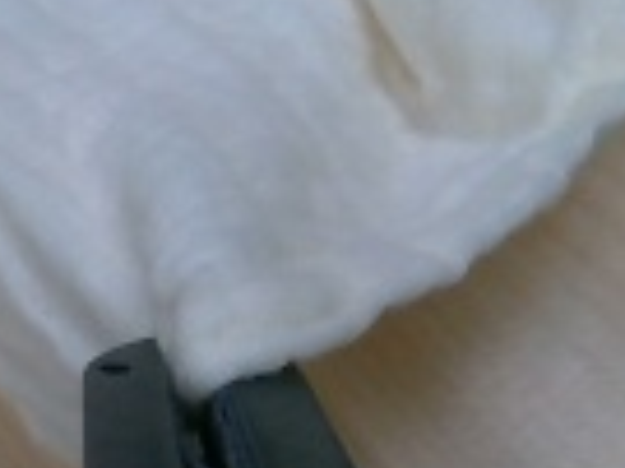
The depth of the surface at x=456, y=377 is 138 millimeters.
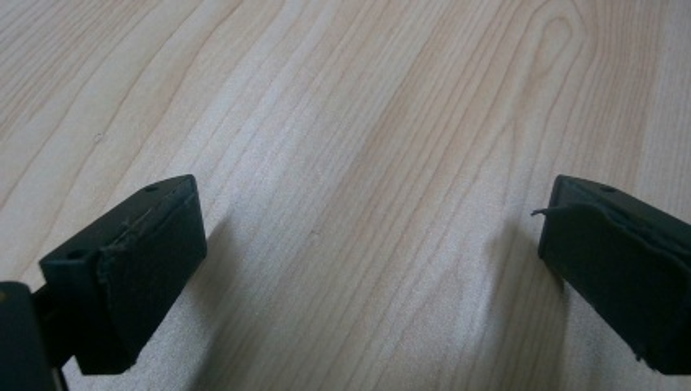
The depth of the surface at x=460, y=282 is 93 millimeters.
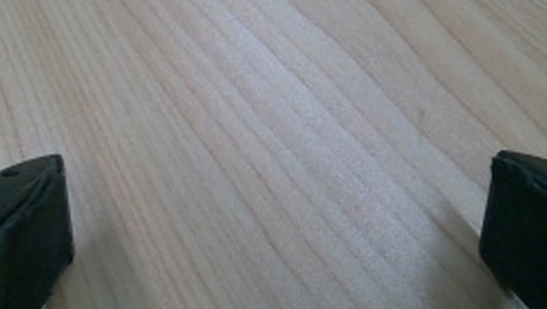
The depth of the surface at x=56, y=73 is 115 millimeters.
